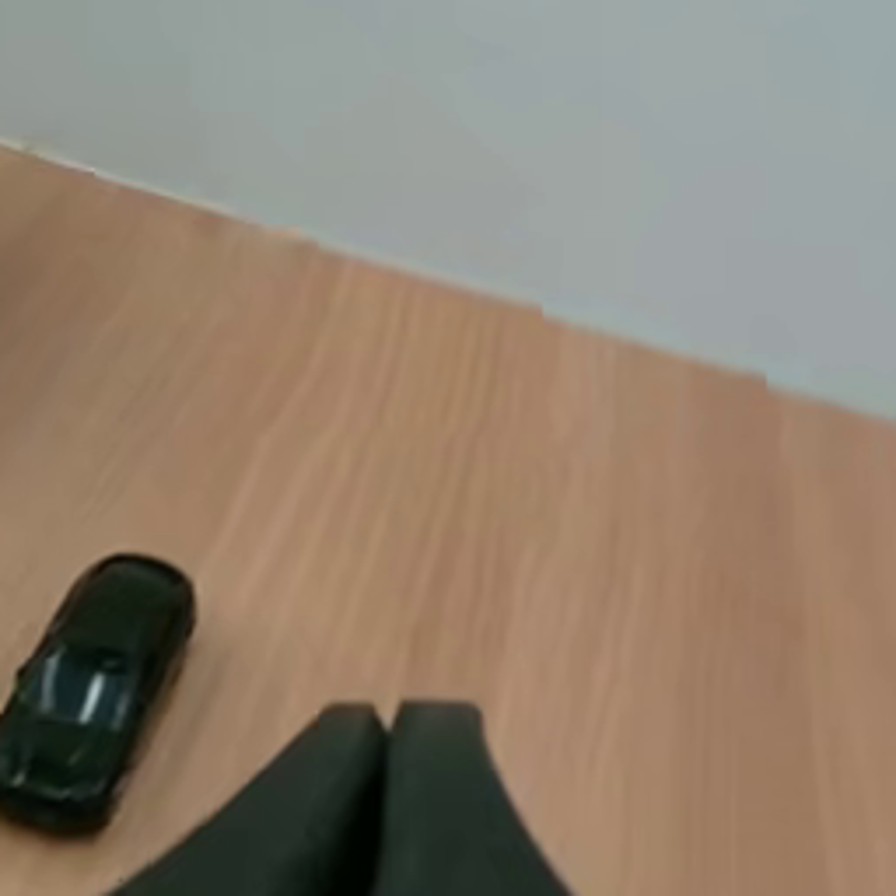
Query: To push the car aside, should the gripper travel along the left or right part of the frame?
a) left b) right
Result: a)
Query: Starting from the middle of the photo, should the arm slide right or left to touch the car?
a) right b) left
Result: b)
